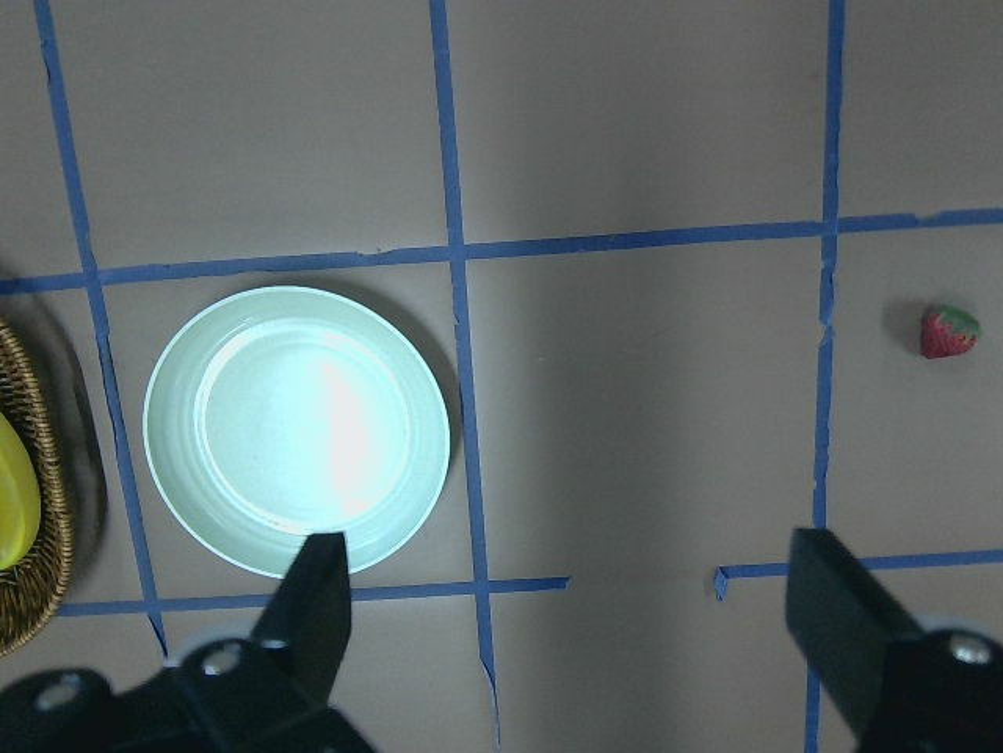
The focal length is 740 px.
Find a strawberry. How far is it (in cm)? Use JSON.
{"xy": [952, 330], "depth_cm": 45.5}
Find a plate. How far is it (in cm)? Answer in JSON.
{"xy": [293, 411], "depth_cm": 48.6}
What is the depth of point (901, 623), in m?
0.11
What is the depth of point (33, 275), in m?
0.47
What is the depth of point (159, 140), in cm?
45.1
